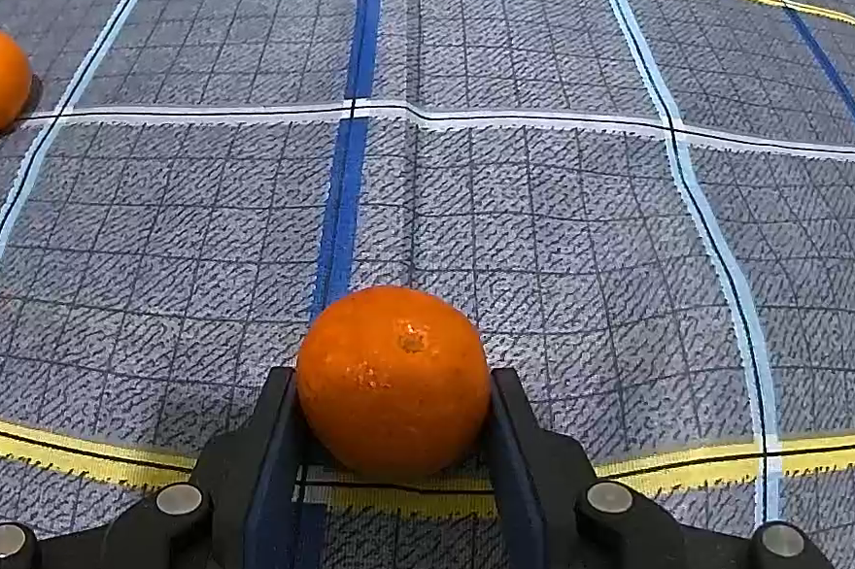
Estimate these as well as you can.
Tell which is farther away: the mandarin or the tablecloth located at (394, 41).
That's the tablecloth.
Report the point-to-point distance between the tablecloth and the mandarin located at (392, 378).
Straight line: 137 millimeters.
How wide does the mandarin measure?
Approximately 36 millimeters.
